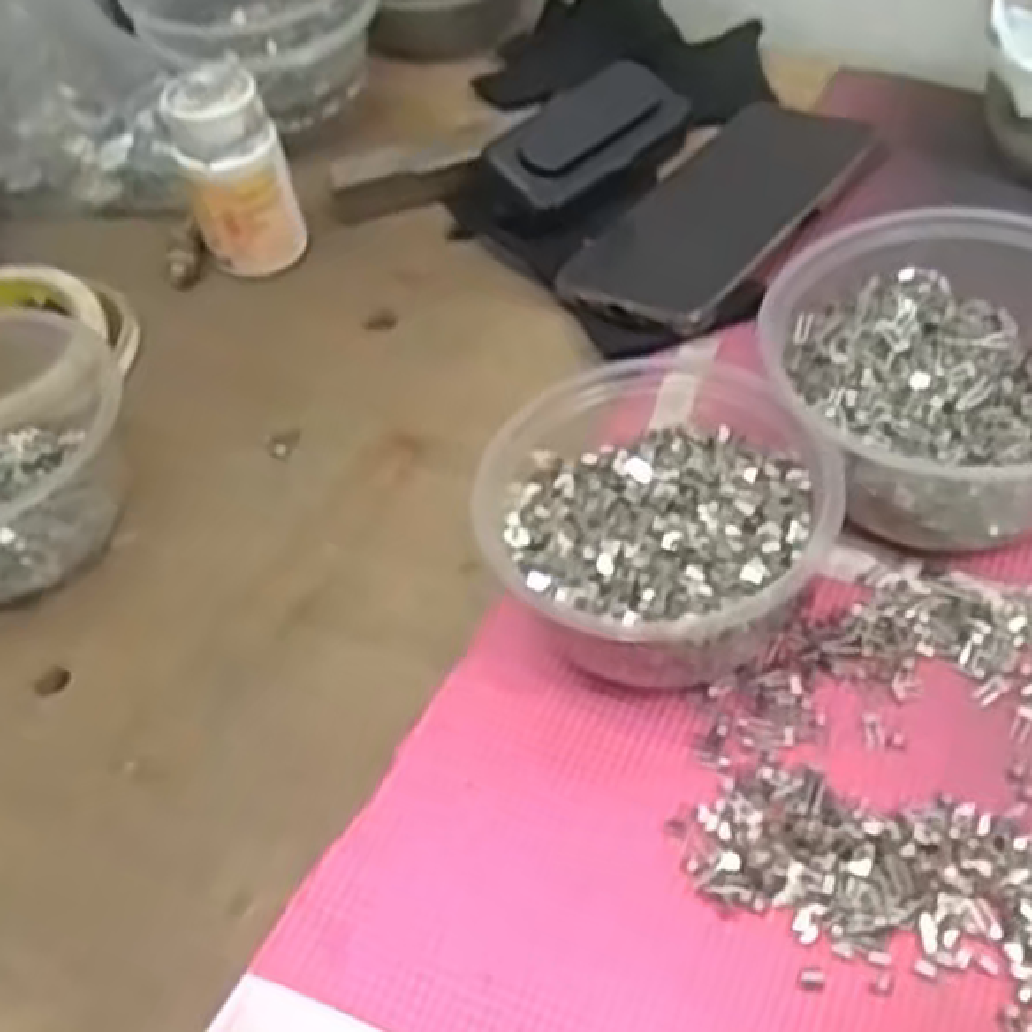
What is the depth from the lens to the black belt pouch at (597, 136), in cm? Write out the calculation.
Edge pixels: (490, 212), (687, 99)
Actual span across the line of sight ≈ 10.6 cm
Span in the image = √((687 − 490)² + (212 − 99)²) = 227 px
Focal length ≈ 1410 px
Depth = focal length × actual span / span in the image = 1410 × 10.6 / 227 = 65.8 cm
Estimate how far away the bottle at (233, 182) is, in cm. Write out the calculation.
Edge pixels: (199, 66), (271, 276)
Actual span across the line of sight ≈ 9.8 cm
Span in the image = √((271 − 199)² + (276 − 66)²) = 222 px
Depth = focal length × actual span / span in the image = 1410 × 9.8 / 222 = 62.2 cm
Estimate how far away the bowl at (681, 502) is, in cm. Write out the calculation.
Edge pixels: (470, 523), (843, 523)
Actual span across the line of sight ≈ 12.7 cm
Span in the image = 843 − 470 = 373 px
Depth = focal length × actual span / span in the image = 1410 × 12.7 / 373 = 48.0 cm
